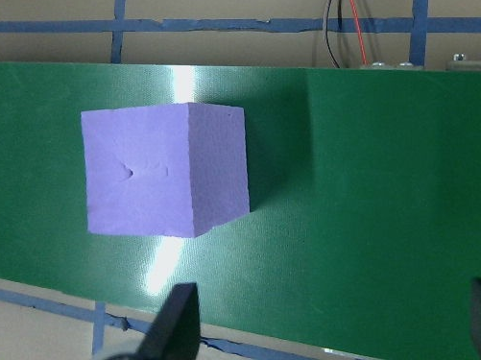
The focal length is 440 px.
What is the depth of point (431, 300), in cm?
22.6
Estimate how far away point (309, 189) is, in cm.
24.6
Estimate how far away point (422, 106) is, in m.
0.229
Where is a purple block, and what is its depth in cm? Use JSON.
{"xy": [167, 172], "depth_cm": 20.1}
